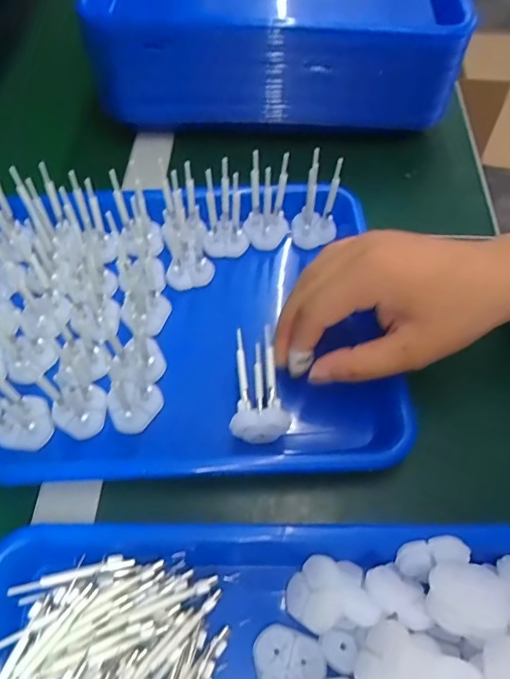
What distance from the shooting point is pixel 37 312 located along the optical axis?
357 millimetres

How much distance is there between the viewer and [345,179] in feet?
1.595

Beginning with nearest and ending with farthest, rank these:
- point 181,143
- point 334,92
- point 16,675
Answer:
point 16,675, point 334,92, point 181,143

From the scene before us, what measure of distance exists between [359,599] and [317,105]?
0.404 meters

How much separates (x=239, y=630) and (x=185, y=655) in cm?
3.3

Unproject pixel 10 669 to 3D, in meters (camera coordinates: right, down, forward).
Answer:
(-0.125, 0.169, 0.234)

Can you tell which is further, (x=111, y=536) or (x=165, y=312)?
(x=165, y=312)

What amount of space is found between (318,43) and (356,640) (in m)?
0.430

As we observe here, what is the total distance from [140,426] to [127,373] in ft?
0.127

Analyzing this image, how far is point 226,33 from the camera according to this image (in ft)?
1.321

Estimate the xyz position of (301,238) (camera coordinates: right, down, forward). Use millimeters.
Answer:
(38, -85, 412)

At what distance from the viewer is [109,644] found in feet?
0.788

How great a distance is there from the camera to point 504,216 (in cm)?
149.1

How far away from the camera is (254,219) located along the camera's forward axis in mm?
415

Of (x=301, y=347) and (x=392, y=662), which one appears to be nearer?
(x=392, y=662)

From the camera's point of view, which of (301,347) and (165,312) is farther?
(165,312)

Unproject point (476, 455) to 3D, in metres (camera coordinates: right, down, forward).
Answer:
(0.166, 0.088, 0.374)

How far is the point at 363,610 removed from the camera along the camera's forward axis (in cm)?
25.2

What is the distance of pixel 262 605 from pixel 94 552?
101mm

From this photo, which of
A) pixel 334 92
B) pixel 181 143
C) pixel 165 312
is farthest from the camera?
pixel 181 143

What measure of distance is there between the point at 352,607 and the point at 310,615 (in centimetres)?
2.2

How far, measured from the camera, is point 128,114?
1.496 feet

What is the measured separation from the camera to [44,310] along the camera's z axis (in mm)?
360
